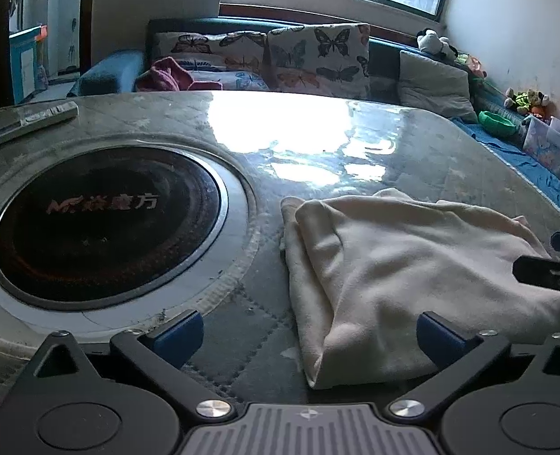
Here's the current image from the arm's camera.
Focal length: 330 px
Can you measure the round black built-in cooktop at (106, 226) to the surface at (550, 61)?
about 2.563 m
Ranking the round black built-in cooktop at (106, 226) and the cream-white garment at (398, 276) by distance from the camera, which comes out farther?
the round black built-in cooktop
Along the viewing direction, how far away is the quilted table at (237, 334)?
about 0.188 m
